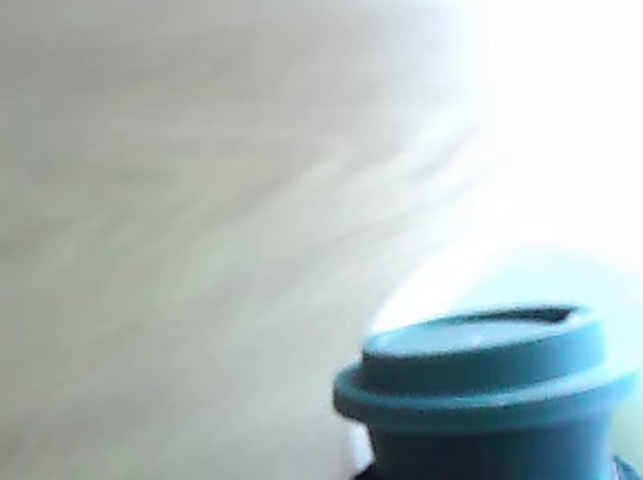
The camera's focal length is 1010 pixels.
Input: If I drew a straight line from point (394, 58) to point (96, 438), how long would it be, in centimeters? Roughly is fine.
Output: about 17 centimeters
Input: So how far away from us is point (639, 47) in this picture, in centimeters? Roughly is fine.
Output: about 37 centimeters
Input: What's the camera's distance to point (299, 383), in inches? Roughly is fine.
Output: about 11 inches
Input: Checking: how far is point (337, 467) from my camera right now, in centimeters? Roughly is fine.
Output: about 26 centimeters
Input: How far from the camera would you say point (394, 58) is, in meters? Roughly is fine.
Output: about 0.35 meters
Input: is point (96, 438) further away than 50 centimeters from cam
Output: no
